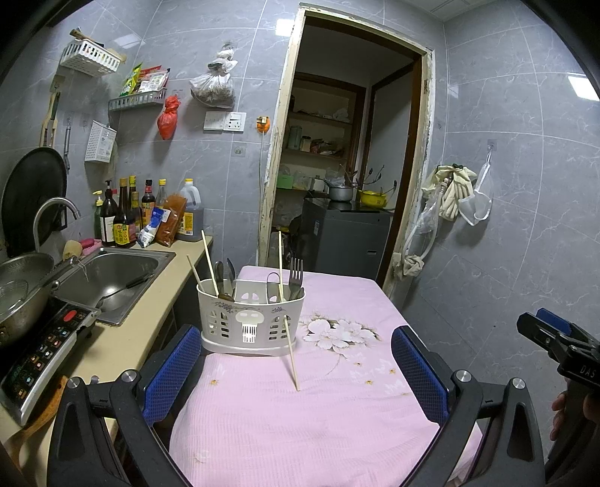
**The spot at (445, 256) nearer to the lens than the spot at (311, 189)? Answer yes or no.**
yes

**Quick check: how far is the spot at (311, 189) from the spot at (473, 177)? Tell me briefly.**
Close to 61.9 inches.

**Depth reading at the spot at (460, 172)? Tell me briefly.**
Close to 29.2 inches.

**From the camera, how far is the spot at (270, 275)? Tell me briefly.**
Maybe 27.8 inches.

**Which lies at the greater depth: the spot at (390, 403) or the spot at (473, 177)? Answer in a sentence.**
The spot at (473, 177) is deeper.

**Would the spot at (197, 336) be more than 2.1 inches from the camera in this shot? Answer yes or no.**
yes

